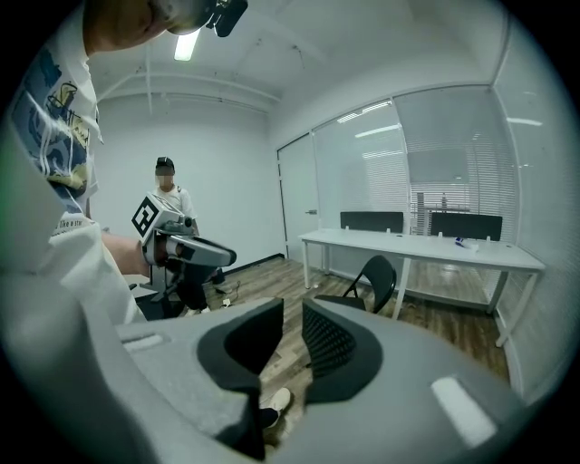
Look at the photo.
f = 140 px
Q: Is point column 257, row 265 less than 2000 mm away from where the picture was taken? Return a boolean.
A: false
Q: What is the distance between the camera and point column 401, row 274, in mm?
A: Around 1345 mm.
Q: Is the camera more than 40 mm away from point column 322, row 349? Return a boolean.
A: true
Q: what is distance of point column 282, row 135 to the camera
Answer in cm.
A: About 242.7 cm.
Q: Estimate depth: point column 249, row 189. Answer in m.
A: Maybe 2.533 m.
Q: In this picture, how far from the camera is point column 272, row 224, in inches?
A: Depth: 114.8 in.
